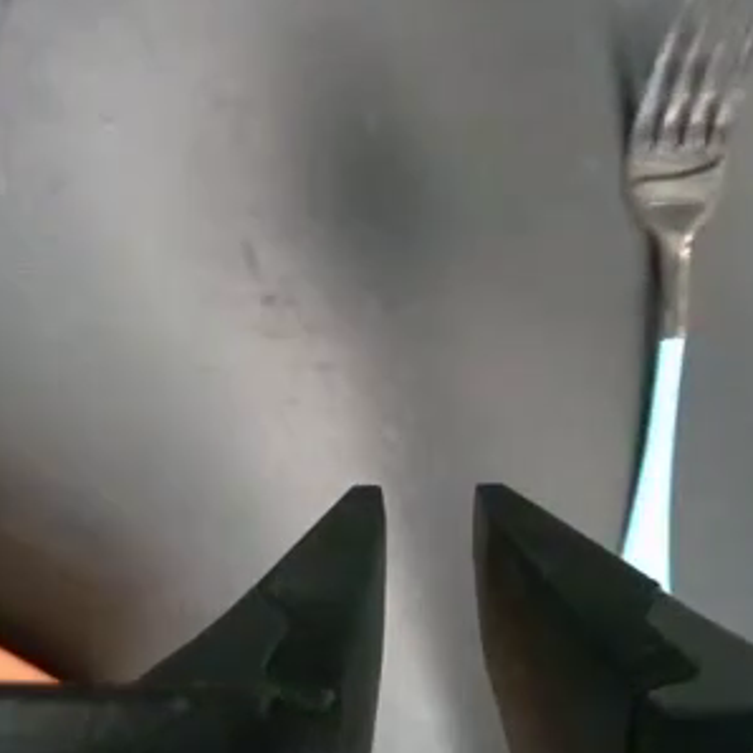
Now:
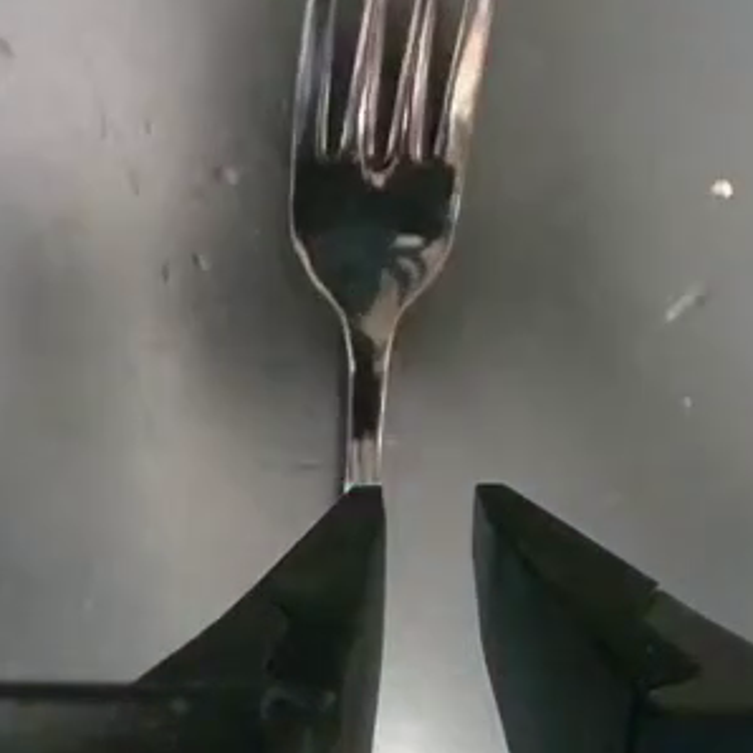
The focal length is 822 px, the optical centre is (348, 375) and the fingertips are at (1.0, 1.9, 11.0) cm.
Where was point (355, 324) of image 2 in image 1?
[665, 244]
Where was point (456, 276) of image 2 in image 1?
[722, 204]
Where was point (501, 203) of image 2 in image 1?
[747, 157]
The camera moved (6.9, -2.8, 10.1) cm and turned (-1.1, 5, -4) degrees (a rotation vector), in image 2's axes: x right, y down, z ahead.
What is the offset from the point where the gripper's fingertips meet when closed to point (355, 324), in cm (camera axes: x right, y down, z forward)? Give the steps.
Same point in image 1: (665, 244)
Lens distortion: small
Without the rotation = (665, 244) rotated by (1.1, -5, 4) degrees = (595, 251)
Shift in x = 595 − 355 = 240 px
Pixels from centre = 595 − 348 = 247 px
Depth = (focal length × move right − pixels from centre × move ahead) ÷ shift = (822 × 6.9 − 247 × 10.1) ÷ 240 = (5671.8 − 2494.7) ÷ 240 = 3177.1 ÷ 240 = 13.2 cm
Right of the camera = (x − centre x) × depth ÷ focal length = (355 − 348) × 13.2 ÷ 822 = 0.1 cm
Down from the camera = (y − centre y) × depth ÷ focal length = (324 − 375) × 13.2 ÷ 822 = -0.8 cm
Offset = (right, down, depth) − fingertips = (0.1, -0.8, 13.2) − (1.0, 1.9, 11.0) = (-0.9, -2.7, 2.2) cm
Is that point where the fingertips would close? no
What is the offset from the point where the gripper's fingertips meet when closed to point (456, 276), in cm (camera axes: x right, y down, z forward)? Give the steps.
Same point in image 1: (722, 204)
Lens distortion: small
Without the rotation = (722, 204) rotated by (1.1, -5, 4) degrees = (651, 217)
Shift in x = 651 − 456 = 195 px
Pixels from centre = 651 − 348 = 303 px
Depth = (focal length × move right − pixels from centre × move ahead) ÷ shift = (822 × 6.9 − 303 × 10.1) ÷ 195 = (5671.8 − 3060.3) ÷ 195 = 2611.5 ÷ 195 = 13.4 cm
Right of the camera = (x − centre x) × depth ÷ focal length = (456 − 348) × 13.4 ÷ 822 = 1.8 cm
Down from the camera = (y − centre y) × depth ÷ focal length = (276 − 375) × 13.4 ÷ 822 = -1.6 cm
Offset = (right, down, depth) − fingertips = (1.8, -1.6, 13.4) − (1.0, 1.9, 11.0) = (0.8, -3.5, 2.4) cm
Is that point where the fingertips would close? no
